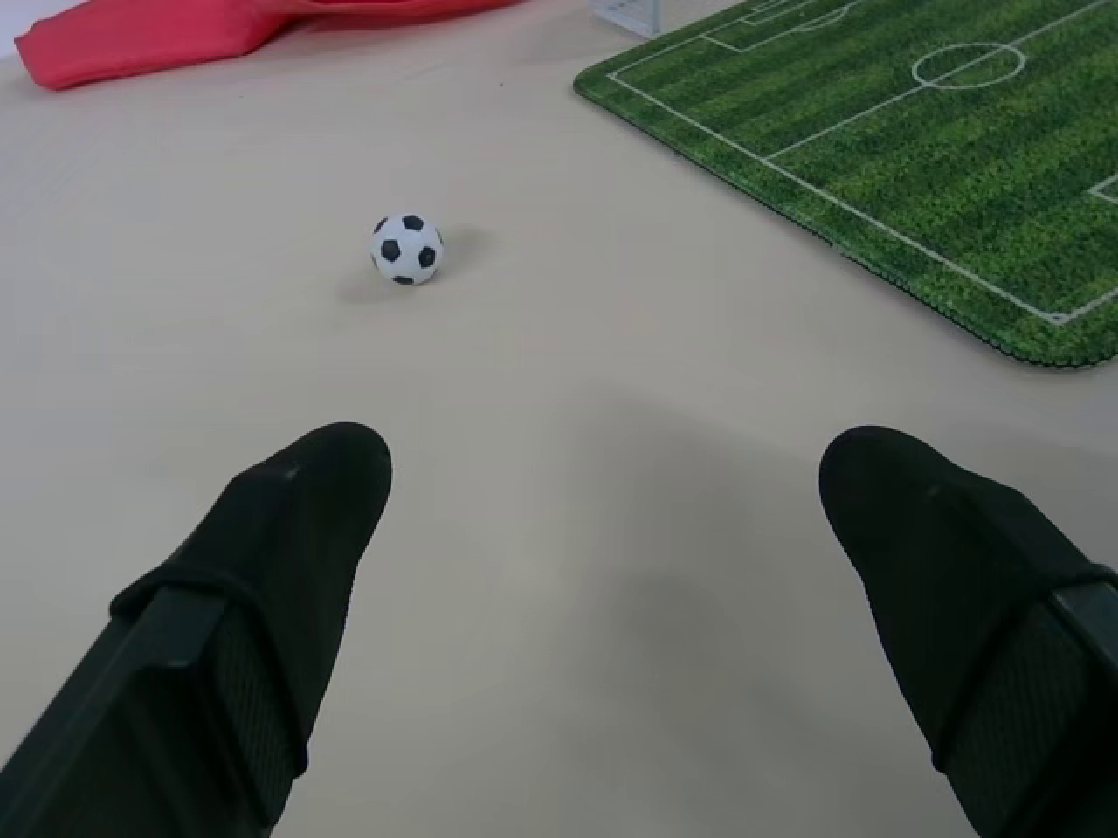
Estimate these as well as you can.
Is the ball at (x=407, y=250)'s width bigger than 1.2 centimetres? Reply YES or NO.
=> YES
